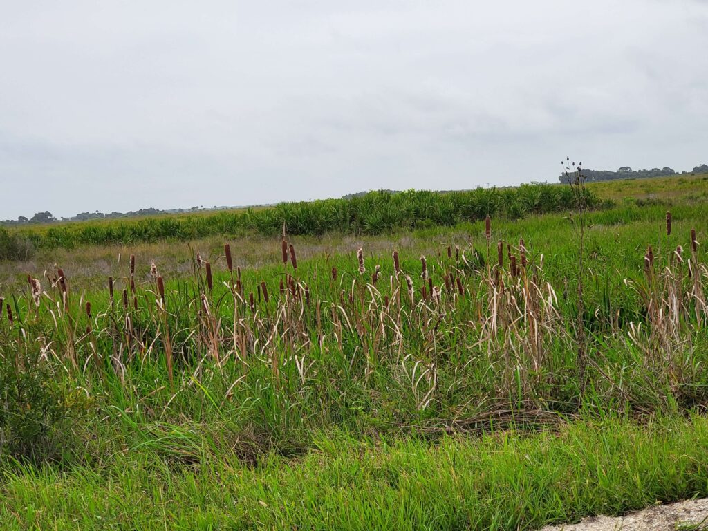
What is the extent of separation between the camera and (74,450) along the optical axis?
126 inches

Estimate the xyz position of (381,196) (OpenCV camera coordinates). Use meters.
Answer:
(0.96, -2.45, 19.50)

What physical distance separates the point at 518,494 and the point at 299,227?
16099mm

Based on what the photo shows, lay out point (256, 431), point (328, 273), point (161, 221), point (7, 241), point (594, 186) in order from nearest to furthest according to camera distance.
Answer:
point (256, 431), point (328, 273), point (7, 241), point (161, 221), point (594, 186)

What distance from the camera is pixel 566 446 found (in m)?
2.44

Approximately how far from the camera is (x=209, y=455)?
2.71 m

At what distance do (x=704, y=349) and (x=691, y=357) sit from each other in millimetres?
345

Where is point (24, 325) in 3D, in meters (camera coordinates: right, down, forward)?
(-2.39, 0.43, 4.02)

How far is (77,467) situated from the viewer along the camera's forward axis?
287 centimetres

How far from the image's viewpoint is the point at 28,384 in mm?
3176

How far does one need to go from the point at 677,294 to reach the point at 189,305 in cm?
392

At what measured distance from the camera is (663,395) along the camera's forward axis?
3189 mm

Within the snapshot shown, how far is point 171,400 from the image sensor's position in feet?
11.6

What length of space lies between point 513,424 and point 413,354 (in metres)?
1.07

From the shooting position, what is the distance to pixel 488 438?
264 cm

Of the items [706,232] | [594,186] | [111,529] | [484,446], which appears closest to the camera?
[111,529]

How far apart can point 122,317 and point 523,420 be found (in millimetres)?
3638

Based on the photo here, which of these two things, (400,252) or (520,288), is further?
(400,252)

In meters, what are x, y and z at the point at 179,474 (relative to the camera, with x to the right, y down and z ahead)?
(-0.88, 1.05, 2.79)

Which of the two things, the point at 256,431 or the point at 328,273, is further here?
the point at 328,273

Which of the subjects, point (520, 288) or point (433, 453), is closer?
point (433, 453)

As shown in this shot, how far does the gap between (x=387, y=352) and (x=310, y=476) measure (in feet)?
5.65

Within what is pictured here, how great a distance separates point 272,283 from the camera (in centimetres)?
744
